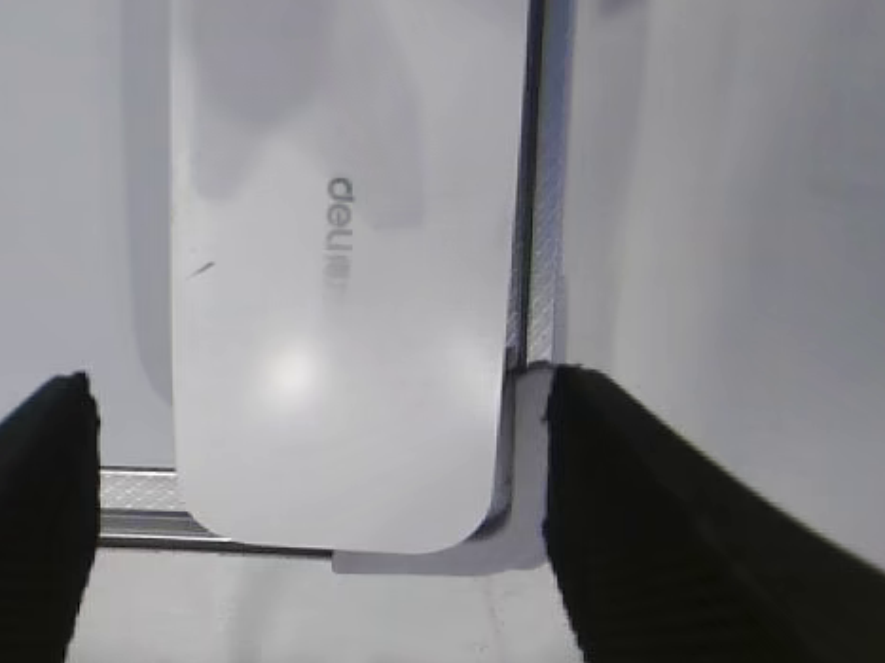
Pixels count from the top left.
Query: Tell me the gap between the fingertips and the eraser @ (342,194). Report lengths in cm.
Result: The gap from the gripper tips to the eraser @ (342,194) is around 5.2 cm.
